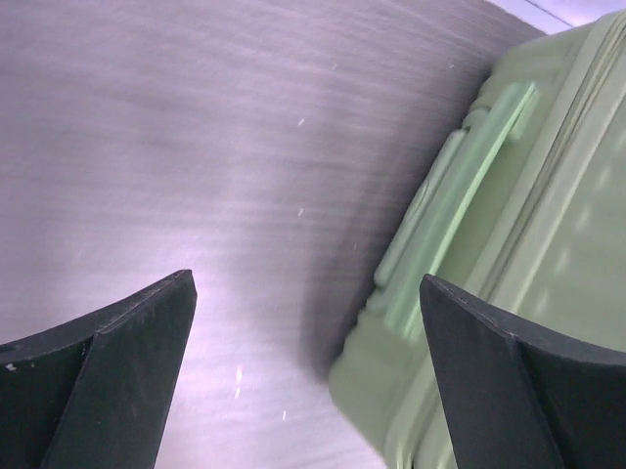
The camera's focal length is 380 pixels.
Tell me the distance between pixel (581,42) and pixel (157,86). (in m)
0.295 m.
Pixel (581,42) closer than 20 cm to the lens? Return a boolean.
False
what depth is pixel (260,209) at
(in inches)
11.9 in.
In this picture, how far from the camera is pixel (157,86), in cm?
25.2 cm.
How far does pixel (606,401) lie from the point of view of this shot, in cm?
5.7 cm.
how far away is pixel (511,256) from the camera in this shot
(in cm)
25.6 cm.
